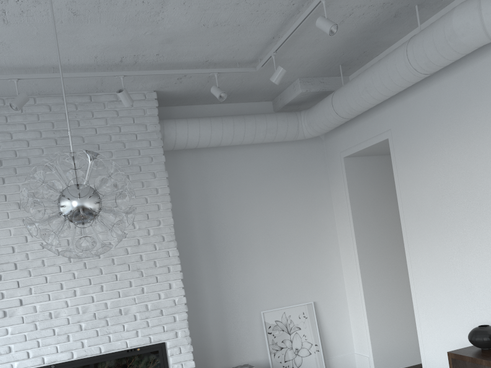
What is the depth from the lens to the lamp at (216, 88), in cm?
474.9
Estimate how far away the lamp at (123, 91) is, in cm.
448.0
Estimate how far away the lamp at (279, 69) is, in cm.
449.2
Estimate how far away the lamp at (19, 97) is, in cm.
420.8
